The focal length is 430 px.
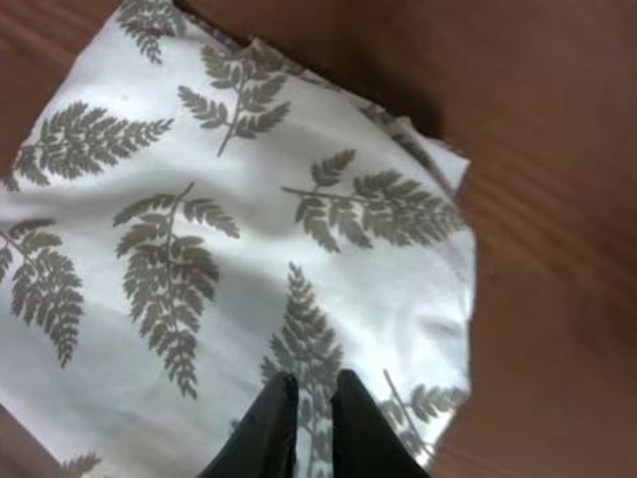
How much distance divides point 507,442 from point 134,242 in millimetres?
309

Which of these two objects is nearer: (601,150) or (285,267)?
(285,267)

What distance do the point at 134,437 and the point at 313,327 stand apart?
8.9cm

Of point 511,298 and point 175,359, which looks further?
point 511,298

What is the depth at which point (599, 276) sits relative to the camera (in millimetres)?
340

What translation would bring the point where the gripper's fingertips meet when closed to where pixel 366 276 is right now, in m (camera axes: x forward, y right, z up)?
(0.105, 0.026, 0.017)

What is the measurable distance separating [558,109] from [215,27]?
250mm

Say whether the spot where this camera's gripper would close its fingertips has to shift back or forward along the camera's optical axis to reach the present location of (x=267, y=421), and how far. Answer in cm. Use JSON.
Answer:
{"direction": "back", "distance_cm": 2.1}

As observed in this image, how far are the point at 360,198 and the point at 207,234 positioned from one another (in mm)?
75

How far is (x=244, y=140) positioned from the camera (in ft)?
0.712

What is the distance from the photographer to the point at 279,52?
0.274 m

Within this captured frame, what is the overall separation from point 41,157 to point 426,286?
0.657ft

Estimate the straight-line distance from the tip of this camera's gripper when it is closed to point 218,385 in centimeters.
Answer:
10.4

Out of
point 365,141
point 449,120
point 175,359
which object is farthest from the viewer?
point 449,120

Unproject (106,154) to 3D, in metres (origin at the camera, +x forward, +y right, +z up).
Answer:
(0.211, -0.106, 0.042)

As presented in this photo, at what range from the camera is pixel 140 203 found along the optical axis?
0.205m

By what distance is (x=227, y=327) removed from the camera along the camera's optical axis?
0.627 feet

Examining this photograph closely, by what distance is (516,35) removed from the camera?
310 mm

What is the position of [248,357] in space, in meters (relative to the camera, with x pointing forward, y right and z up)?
(0.190, -0.031, -0.052)

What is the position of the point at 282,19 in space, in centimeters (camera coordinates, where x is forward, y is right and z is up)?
(27.5, -2.4, 14.1)

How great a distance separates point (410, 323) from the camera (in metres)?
0.200

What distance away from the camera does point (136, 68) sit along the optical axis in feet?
0.726

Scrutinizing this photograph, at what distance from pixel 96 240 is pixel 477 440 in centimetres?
30.0

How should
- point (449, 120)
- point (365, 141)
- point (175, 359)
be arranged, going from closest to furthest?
point (175, 359), point (365, 141), point (449, 120)

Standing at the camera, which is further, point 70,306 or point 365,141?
point 365,141

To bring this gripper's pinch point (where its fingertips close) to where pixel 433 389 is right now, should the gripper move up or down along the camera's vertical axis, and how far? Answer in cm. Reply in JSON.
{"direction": "down", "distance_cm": 3.5}

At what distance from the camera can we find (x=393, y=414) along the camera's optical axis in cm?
19.4
